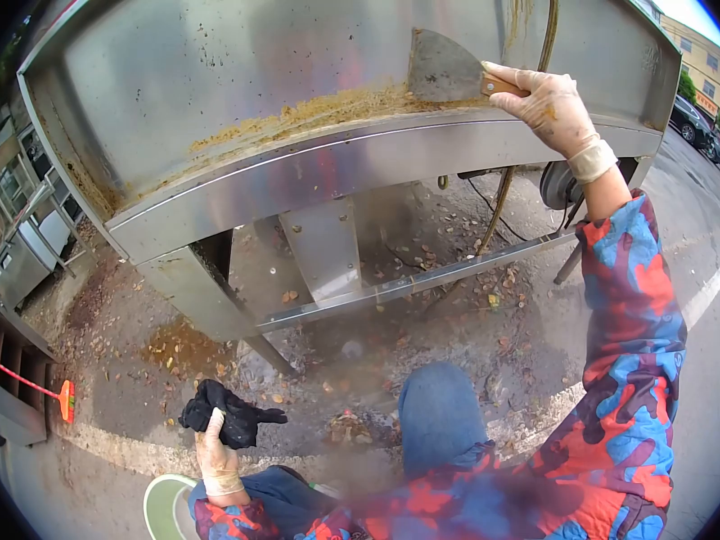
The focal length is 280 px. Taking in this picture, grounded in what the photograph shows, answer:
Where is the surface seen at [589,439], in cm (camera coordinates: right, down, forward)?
(20.9, 15.7, 14.7)

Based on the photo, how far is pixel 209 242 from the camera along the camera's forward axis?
721 millimetres

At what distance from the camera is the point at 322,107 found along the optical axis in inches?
11.45

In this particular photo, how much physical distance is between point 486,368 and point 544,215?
3.124 feet

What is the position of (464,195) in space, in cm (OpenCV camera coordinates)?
(57.1, -40.8, 140.1)

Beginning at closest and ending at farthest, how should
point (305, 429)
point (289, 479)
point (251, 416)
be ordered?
1. point (251, 416)
2. point (289, 479)
3. point (305, 429)

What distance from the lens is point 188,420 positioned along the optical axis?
31.4 centimetres

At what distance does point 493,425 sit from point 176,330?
4.564ft

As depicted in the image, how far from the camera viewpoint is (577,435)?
0.544ft

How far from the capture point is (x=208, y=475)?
10.81 inches

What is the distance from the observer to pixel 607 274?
184 millimetres

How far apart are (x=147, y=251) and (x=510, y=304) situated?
45.47 inches

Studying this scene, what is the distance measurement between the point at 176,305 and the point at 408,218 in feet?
3.698

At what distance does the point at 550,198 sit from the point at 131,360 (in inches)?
70.64

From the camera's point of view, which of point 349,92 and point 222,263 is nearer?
point 349,92

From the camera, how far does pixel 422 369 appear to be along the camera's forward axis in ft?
1.682

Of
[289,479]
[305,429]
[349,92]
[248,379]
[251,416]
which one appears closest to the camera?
[349,92]

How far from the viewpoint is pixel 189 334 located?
107.2 centimetres

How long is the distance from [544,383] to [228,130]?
3.707 ft

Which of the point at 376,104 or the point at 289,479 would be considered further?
the point at 289,479

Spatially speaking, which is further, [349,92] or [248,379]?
[248,379]

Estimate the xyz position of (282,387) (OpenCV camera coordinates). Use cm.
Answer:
(-27.9, 41.9, 89.5)

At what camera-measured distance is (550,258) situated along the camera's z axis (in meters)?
1.087
